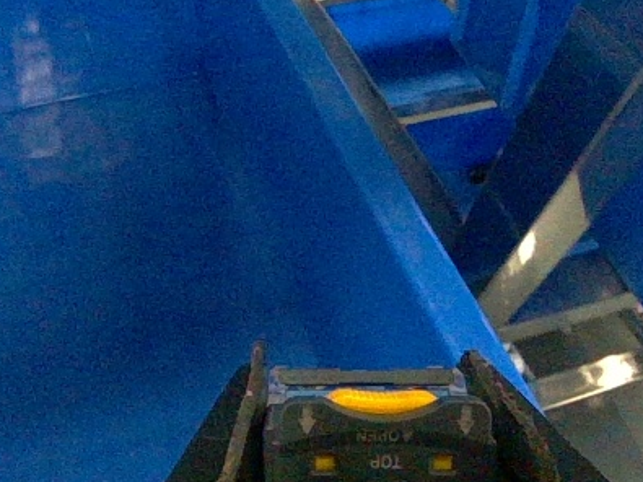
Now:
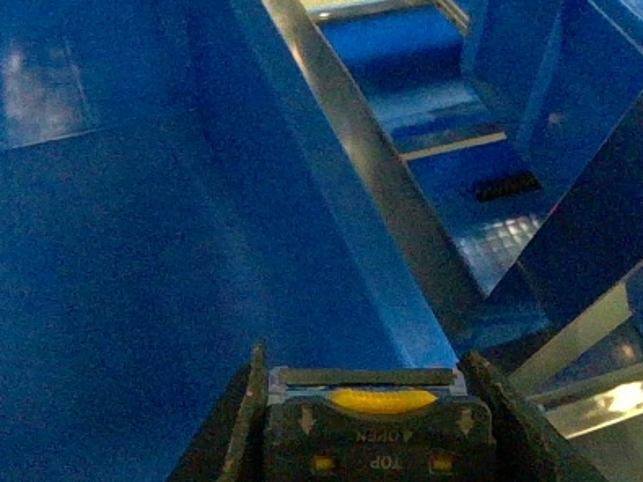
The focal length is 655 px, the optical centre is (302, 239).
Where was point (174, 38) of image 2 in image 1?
[179, 2]
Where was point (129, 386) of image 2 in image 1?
[135, 315]
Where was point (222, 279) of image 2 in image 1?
[222, 222]
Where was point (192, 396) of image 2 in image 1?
[194, 323]
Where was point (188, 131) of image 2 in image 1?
[191, 92]
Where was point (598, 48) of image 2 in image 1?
[572, 1]
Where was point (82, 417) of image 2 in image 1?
[91, 341]
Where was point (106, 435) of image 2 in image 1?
[114, 356]
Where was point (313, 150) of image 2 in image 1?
[305, 71]
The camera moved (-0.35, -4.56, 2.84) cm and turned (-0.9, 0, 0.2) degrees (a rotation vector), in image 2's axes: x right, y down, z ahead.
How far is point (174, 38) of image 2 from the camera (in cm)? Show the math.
In image 1: (179, 2)
Lens distortion: small
Without the rotation = (179, 2) rotated by (0.9, 0, -0.2) degrees = (177, -9)
Parallax in y = -9 - 38 = -47 px
Pixels from centre = -9 - 239 = -248 px
Depth = (focal length * move down - pixels from centre * move ahead) / parallax = (655 * (-4.56) - (-248) * 2.84) / (-47) = (-2986.8 - (-704.32)) / (-47) = -2282.48 / (-47) = 48.6 cm
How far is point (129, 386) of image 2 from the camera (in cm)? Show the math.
In image 1: (135, 315)
Lens distortion: small
Without the rotation = (135, 315) rotated by (0.9, 0, -0.2) degrees = (136, 305)
Parallax in y = 305 - 386 = -81 px
Pixels from centre = 305 - 239 = 66 px
Depth = (focal length * move down - pixels from centre * move ahead) / parallax = (655 * (-4.56) - 66 * 2.84) / (-81) = (-2986.8 - 187.44) / (-81) = -3174.24 / (-81) = 39.2 cm
